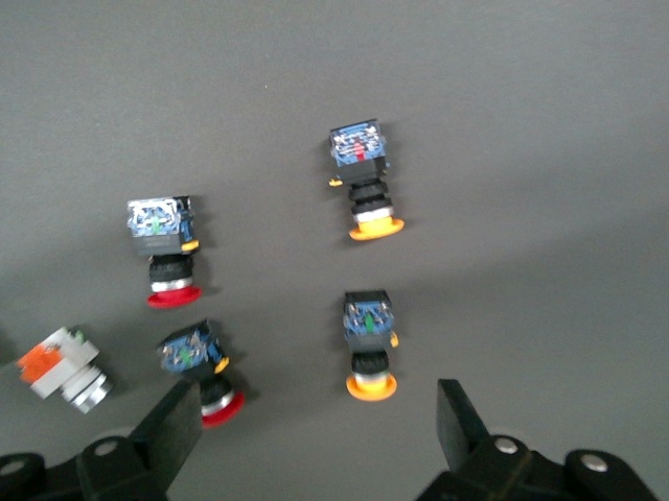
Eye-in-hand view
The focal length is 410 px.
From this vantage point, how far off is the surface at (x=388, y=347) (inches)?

~12 inches

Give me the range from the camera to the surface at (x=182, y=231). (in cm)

~28 centimeters

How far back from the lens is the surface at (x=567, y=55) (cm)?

~28 centimeters

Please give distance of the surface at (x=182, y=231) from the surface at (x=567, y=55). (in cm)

~29 centimeters

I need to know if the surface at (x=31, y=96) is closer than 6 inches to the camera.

Nope

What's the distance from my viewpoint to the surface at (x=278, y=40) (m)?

~0.27 meters

